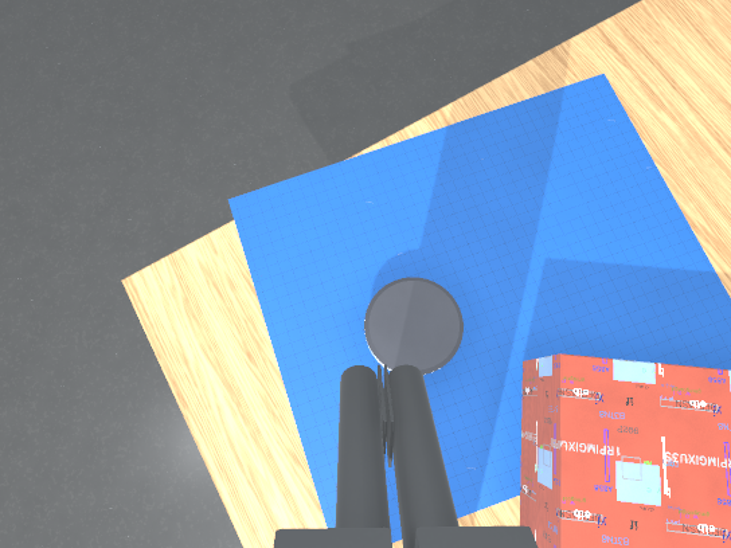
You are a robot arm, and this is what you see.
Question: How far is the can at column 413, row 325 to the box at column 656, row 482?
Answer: about 199 millimeters

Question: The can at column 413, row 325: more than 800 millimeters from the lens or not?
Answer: no

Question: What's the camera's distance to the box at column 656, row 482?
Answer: about 299 millimeters

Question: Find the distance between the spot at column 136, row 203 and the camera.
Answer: about 1134 millimeters

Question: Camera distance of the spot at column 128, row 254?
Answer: about 1100 millimeters

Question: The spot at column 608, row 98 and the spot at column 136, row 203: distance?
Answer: about 1063 millimeters

